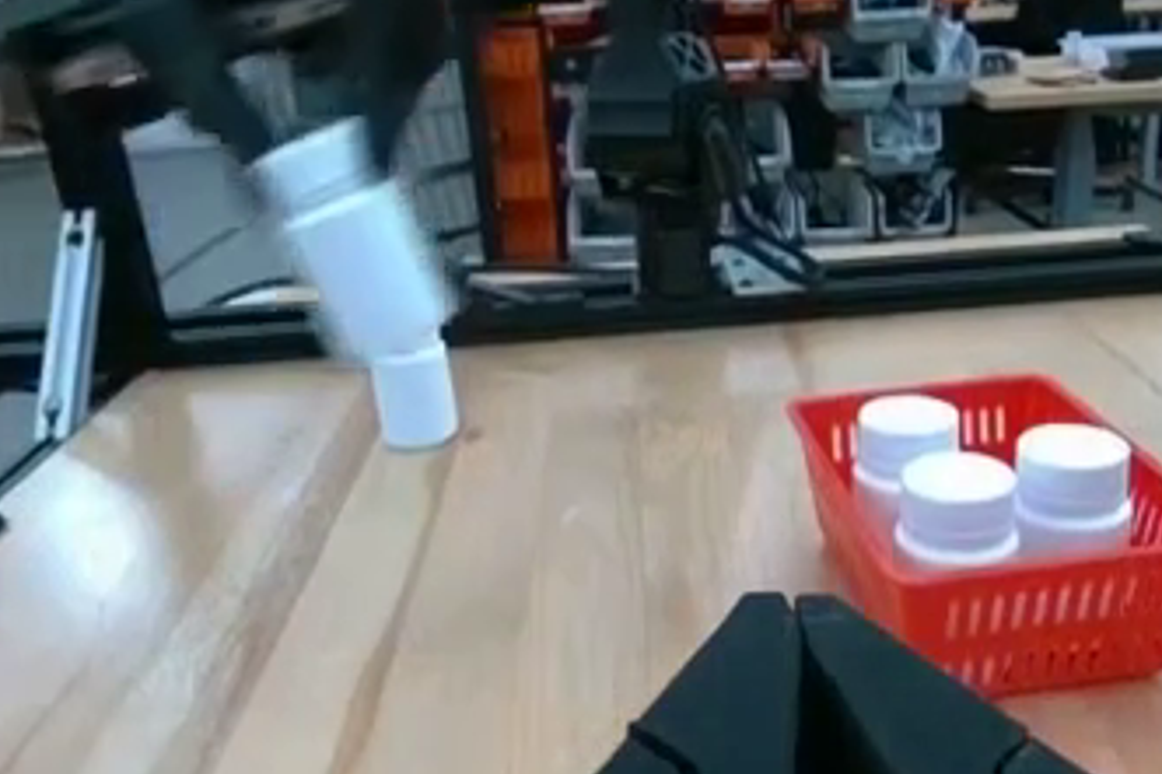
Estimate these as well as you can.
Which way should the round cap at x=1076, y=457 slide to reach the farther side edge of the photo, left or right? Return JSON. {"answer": "left"}
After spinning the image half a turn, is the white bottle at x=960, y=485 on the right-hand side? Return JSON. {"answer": "no"}
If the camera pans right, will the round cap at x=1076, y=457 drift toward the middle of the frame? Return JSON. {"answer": "yes"}
